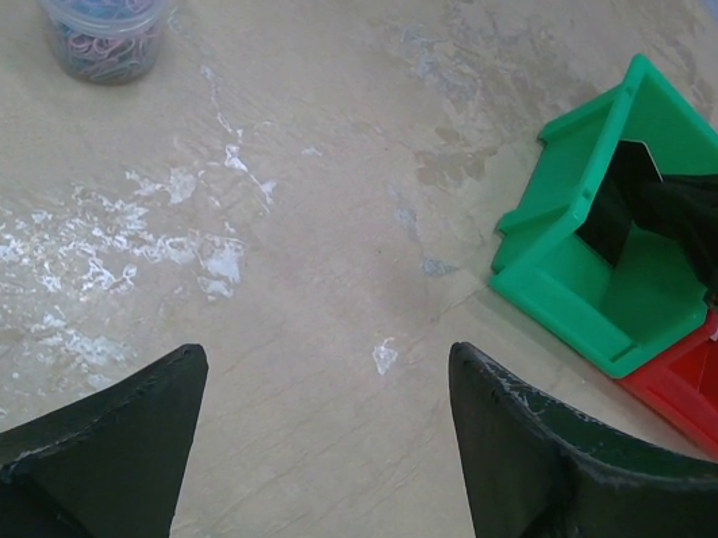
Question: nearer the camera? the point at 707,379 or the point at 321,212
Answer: The point at 321,212.

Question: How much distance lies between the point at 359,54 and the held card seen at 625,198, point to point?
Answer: Approximately 21.9 cm.

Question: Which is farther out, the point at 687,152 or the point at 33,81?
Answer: The point at 687,152.

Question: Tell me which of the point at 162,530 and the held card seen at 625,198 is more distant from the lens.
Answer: The held card seen at 625,198.

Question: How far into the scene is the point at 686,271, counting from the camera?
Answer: Approximately 35.0 cm.

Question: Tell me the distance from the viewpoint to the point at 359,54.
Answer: Approximately 35.1 cm.

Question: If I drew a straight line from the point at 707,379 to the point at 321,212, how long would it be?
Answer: Approximately 34.1 cm.

